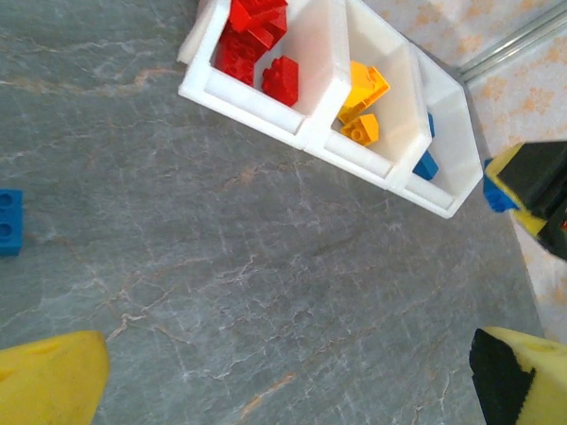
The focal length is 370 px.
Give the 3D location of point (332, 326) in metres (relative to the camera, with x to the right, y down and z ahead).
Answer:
(0.043, 0.101, 0.329)

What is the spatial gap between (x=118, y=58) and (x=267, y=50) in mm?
142

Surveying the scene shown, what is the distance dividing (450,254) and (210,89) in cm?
38.5

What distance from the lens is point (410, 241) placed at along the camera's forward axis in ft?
1.471

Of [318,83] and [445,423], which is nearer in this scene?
[318,83]

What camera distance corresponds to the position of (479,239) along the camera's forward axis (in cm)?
56.9

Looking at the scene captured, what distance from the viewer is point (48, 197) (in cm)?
22.3

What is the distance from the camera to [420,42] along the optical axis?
71.7 cm

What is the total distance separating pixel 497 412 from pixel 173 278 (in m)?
0.212

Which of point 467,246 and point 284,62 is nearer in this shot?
point 284,62

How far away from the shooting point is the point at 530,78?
0.717 meters

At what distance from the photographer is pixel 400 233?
441 millimetres

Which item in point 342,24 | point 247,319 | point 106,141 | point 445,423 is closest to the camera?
point 106,141

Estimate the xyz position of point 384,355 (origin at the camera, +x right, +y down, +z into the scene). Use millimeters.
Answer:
(97, 138, 358)

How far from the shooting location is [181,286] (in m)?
0.257

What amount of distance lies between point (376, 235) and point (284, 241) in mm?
131

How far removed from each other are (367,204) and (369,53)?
0.187 metres

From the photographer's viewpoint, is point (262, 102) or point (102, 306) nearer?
point (102, 306)

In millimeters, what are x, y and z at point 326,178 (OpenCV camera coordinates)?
(45, -36, 390)

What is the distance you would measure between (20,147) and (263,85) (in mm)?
216

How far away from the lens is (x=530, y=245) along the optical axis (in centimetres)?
68.4

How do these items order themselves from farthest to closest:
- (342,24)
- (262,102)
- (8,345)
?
(342,24) → (262,102) → (8,345)

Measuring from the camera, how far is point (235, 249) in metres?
0.293
